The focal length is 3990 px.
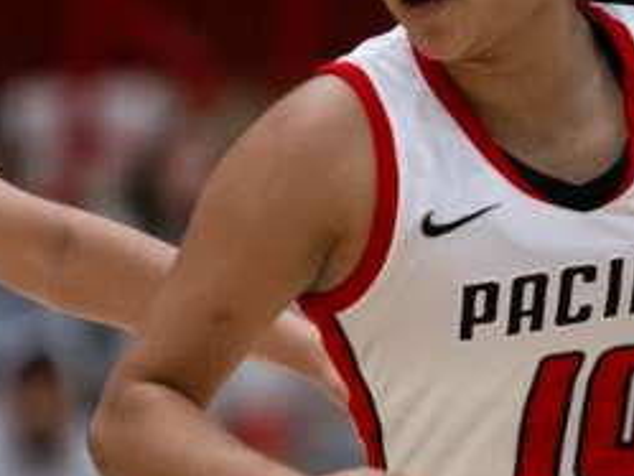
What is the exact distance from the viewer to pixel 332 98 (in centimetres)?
638

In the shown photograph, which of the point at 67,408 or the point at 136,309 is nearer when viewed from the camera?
the point at 136,309

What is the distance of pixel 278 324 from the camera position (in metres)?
7.14

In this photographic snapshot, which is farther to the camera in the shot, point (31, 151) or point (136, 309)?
point (31, 151)

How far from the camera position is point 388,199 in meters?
6.30

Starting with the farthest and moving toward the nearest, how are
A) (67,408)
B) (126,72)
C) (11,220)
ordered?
(126,72)
(67,408)
(11,220)

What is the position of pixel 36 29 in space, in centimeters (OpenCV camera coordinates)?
(-122, -91, 1755)

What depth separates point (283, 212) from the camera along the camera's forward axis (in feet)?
20.1

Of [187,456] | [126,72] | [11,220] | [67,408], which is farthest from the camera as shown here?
[126,72]

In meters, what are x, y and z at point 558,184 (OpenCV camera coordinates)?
(0.40, -0.09, 6.54)

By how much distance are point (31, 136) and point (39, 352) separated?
207 cm

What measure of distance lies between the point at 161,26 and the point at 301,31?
137 centimetres

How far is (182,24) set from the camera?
17.8 metres

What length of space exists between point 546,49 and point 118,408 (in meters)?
1.10

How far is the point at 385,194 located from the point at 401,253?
99mm

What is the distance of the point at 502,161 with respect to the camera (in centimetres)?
649

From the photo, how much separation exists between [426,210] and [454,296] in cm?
15

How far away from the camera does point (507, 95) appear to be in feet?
22.0

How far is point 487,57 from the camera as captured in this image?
6646 mm

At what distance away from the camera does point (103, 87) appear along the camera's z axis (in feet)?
55.0

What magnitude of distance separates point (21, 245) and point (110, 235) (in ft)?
0.52

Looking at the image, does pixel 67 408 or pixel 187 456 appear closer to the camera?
pixel 187 456

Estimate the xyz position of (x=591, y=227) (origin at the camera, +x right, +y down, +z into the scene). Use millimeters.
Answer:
(445, -16, 6454)
